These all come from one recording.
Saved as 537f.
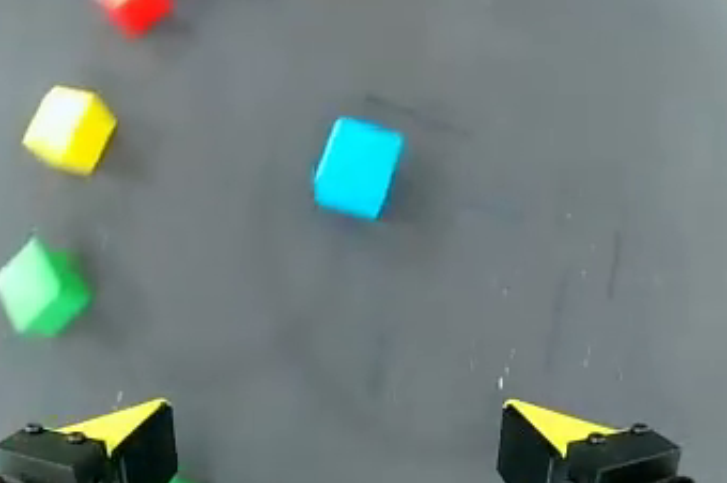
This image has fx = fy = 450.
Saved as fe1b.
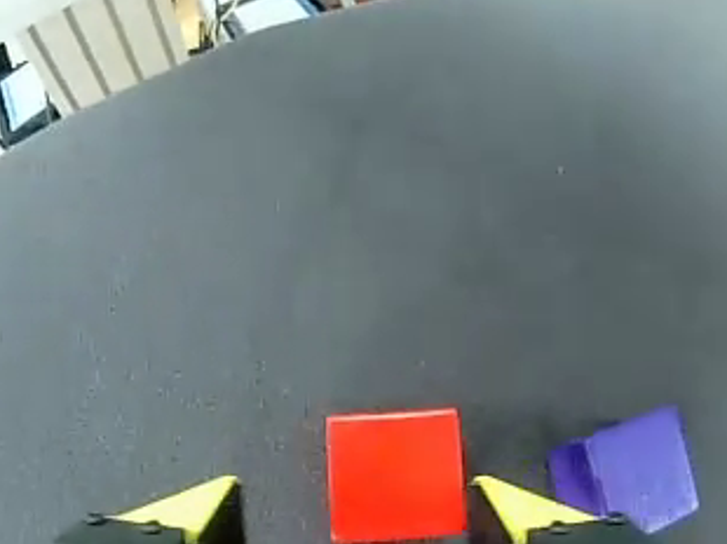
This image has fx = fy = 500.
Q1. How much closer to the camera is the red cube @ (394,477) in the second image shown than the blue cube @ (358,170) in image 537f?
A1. 7.9 centimetres.

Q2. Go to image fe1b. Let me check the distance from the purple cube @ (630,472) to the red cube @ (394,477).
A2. ~5.9 centimetres.

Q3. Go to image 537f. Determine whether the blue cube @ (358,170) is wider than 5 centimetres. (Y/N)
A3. N.

